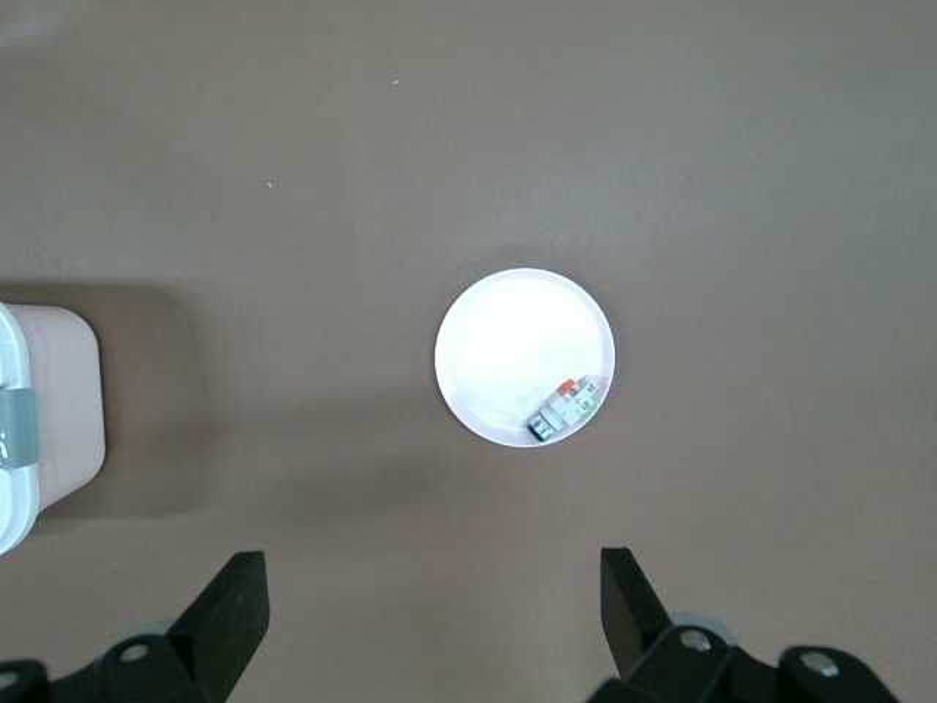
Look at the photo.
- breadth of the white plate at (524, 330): 18 cm
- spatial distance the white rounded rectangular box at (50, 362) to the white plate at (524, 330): 45 cm
